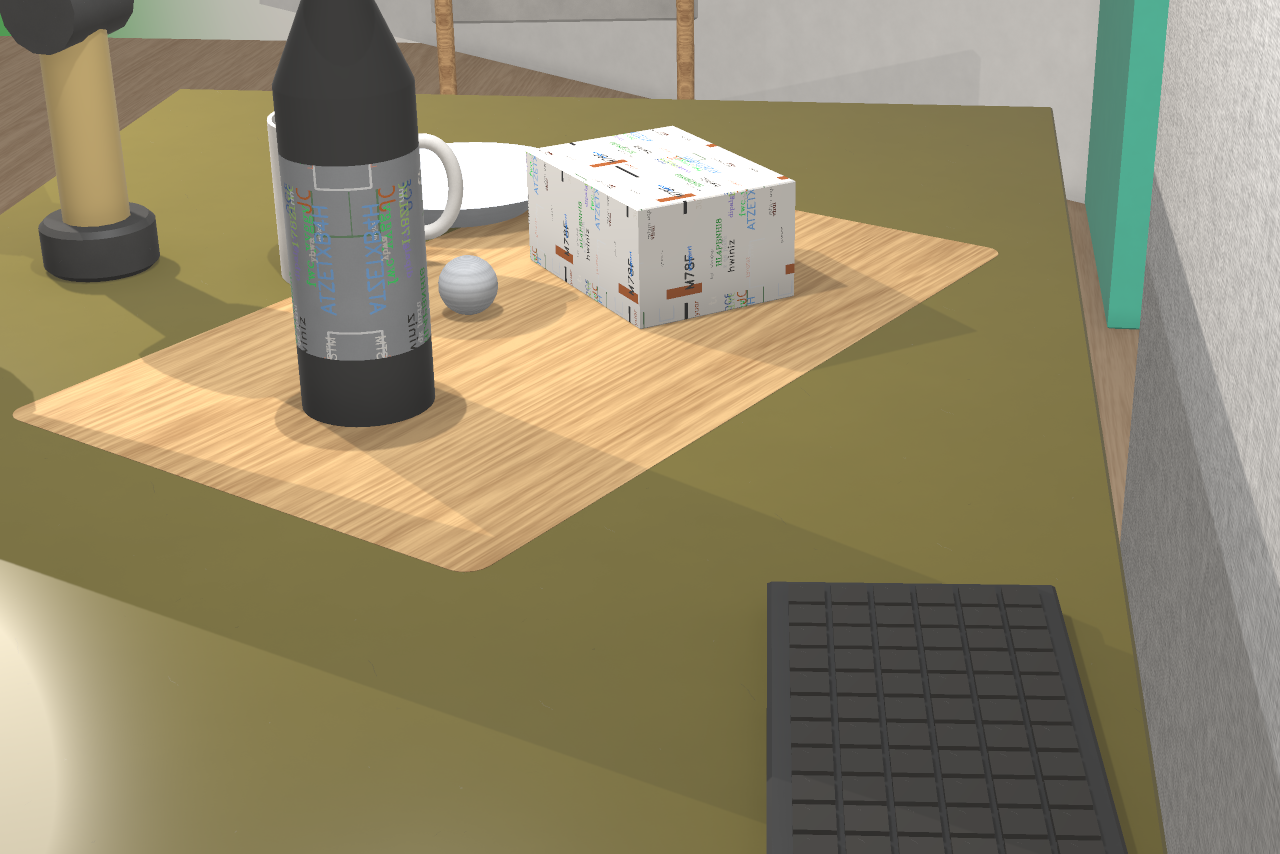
greater camera distance (the spot at pixel [312, 61], the spot at pixel [653, 284]) ... the spot at pixel [653, 284]
the box @ [661, 224] observed depth ... 1.21 m
distance from camera to the ball @ [468, 285] ... 1.24 m
